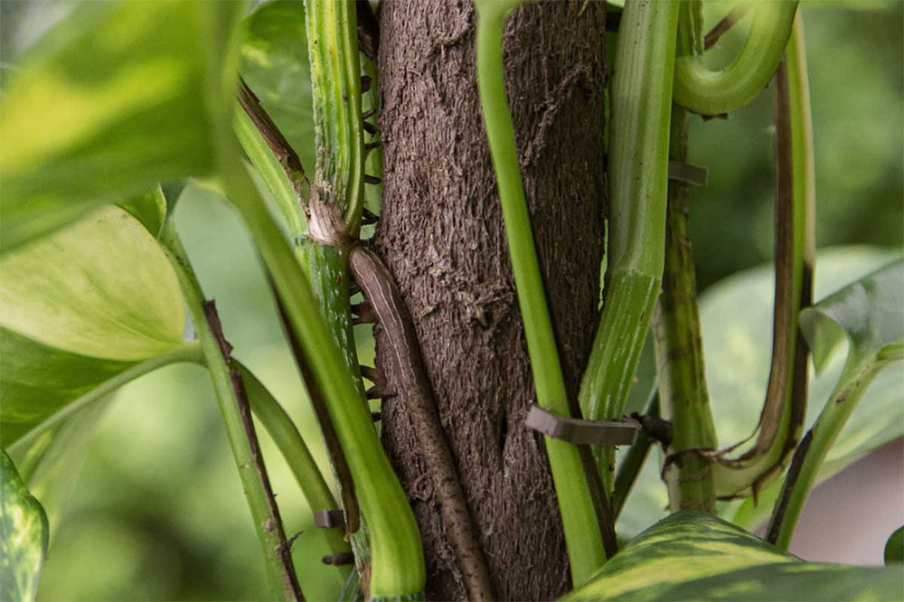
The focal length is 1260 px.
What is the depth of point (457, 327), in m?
0.26
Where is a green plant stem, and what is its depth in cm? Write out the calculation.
Position in the image: (789, 287)
Endpoints: (757, 490), (800, 20)
Apparent size = √((800 − 757)² + (490 − 20)²) = 472 px
Actual size ≈ 11.8 cm
Depth = focal length × actual size / apparent size = 1260 × 11.8 / 472 = 31.5 cm
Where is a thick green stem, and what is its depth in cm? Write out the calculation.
Position in the image: (336, 396)
Endpoints: (228, 154), (416, 591)
Apparent size = √((416 − 228)² + (591 − 154)²) = 476 px
Actual size ≈ 9.1 cm
Depth = focal length × actual size / apparent size = 1260 × 9.1 / 476 = 24.1 cm
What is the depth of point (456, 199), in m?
0.26
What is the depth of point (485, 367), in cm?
26.3
